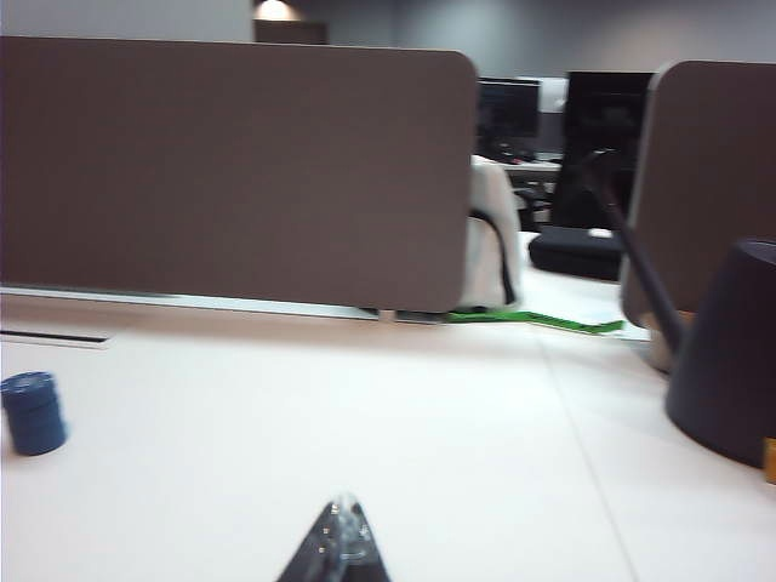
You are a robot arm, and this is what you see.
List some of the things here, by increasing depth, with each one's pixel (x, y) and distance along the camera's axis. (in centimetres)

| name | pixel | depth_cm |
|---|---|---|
| blue cylindrical container | [30, 404] | 42.9 |
| black cone-shaped object | [722, 393] | 47.6 |
| brown desk divider panel | [292, 173] | 69.4 |
| white backpack | [492, 254] | 76.5 |
| green strap | [488, 317] | 77.0 |
| black computer monitor | [602, 109] | 260.7 |
| black office chair | [535, 200] | 336.7 |
| black computer monitor | [507, 108] | 339.4 |

